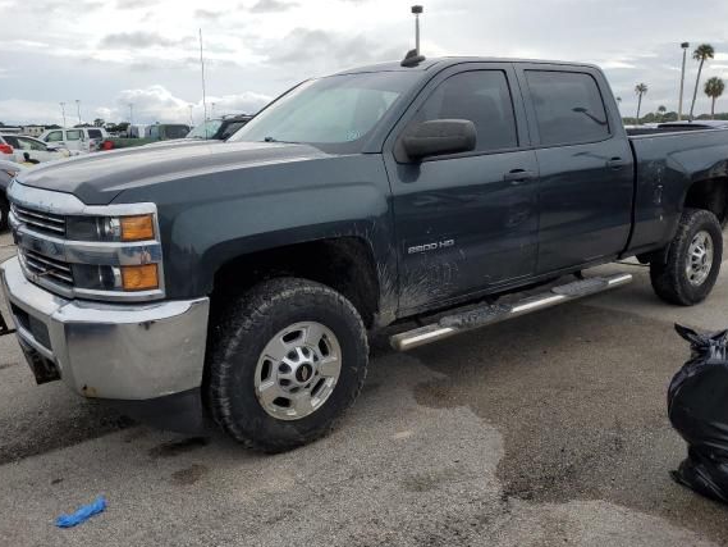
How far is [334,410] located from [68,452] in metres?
1.33

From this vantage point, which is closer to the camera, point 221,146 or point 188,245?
point 188,245

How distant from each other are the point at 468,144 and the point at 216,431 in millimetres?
2001

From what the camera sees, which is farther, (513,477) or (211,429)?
(211,429)

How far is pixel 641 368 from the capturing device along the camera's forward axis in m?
4.36

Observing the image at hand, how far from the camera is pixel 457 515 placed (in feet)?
9.09

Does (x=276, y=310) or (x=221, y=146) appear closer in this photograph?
(x=276, y=310)

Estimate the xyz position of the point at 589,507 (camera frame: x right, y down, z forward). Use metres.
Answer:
(0.93, 0.96, 2.80)

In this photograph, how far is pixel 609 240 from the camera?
15.7 ft

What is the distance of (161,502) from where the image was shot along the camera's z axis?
2.96 metres

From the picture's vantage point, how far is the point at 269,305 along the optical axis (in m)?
3.08

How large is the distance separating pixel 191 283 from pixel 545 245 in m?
2.36

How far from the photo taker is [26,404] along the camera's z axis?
398 centimetres

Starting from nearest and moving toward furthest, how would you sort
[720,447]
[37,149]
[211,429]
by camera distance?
[720,447]
[211,429]
[37,149]

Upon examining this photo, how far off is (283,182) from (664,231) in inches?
135

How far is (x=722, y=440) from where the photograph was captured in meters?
2.64

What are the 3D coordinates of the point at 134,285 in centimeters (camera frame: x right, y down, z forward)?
(-93, 5, 279)

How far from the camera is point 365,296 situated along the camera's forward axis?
12.0ft

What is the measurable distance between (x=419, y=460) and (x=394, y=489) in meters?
0.29

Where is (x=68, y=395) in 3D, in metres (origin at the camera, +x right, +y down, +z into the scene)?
(-1.75, 0.72, 4.08)

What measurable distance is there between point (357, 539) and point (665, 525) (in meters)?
1.21

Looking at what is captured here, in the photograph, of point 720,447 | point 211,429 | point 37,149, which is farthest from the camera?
point 37,149

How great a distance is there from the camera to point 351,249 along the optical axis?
11.4 ft
